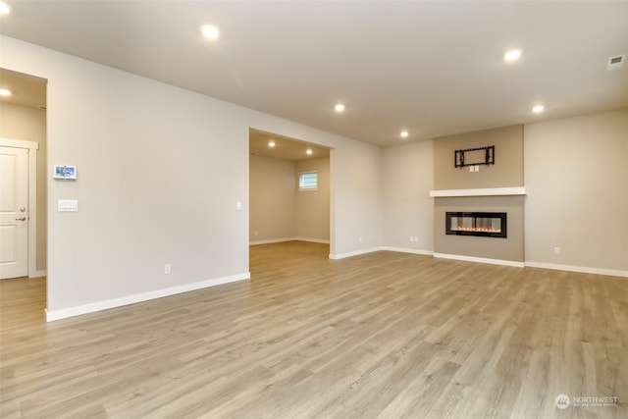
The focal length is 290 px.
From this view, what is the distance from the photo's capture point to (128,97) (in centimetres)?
348

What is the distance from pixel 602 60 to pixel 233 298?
5.13m

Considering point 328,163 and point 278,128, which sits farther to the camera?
point 328,163

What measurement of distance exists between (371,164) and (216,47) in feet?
17.2

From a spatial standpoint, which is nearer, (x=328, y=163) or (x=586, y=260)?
(x=586, y=260)

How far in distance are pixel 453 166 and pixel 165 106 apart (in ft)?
19.0

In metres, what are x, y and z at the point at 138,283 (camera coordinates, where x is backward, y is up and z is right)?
(-3.56, -0.92, -2.19)

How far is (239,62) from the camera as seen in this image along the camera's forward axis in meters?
3.23

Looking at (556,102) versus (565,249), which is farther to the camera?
(565,249)

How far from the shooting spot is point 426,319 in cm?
302

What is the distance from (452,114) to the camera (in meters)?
5.02

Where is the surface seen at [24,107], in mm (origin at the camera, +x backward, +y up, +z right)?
(-4684, 1675, -4761)

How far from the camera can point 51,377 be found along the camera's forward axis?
2002 mm

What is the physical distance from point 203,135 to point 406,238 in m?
5.46

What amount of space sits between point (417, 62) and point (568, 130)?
4039mm

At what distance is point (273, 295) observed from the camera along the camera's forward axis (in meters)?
3.81

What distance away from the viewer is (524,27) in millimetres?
2602

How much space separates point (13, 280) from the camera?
4.56 m

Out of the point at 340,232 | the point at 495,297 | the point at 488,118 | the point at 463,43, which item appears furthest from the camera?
the point at 340,232

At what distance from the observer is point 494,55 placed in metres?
3.07

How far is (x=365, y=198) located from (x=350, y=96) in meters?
3.42

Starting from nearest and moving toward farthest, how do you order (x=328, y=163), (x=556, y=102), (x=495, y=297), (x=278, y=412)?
(x=278, y=412), (x=495, y=297), (x=556, y=102), (x=328, y=163)

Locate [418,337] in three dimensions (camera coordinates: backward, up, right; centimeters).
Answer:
(-261, -117, 96)
